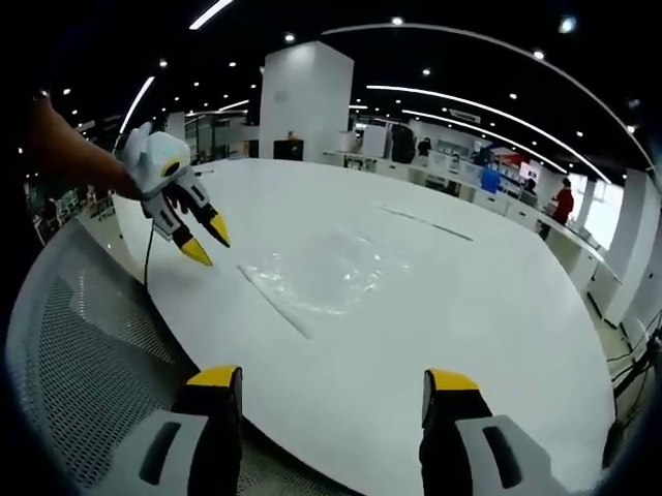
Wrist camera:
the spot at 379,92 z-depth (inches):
144.0
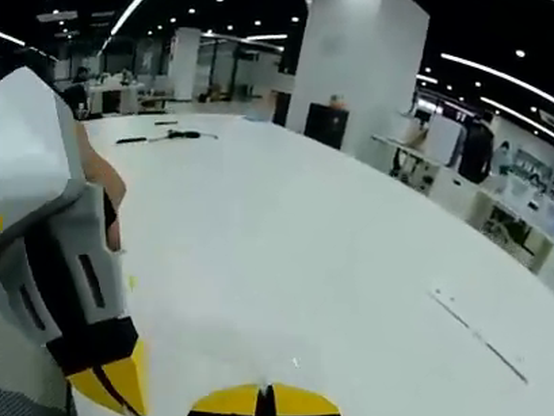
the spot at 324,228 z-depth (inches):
24.6
